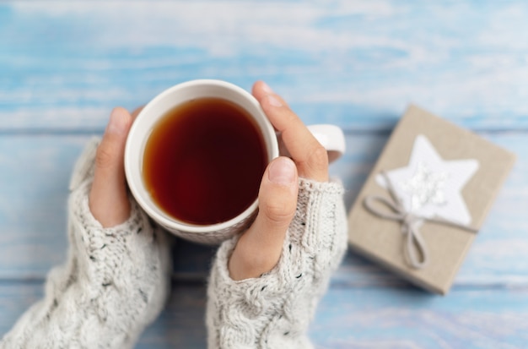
the white mug width (real)	3.5 inches
the gift box at (428, 199) width (real)	3.2 inches
the white mug depth from viewpoint	16.5 inches
the twine bow long side	2.1 inches
point-to-point distance the twine bow at (408, 224)–the gift box at (428, 199)	0.9 inches
